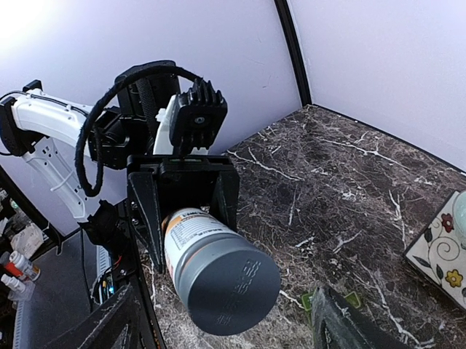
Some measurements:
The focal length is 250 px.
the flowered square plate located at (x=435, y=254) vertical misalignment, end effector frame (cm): down 16.3
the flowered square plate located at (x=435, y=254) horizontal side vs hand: right
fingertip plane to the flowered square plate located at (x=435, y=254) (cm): 15.4
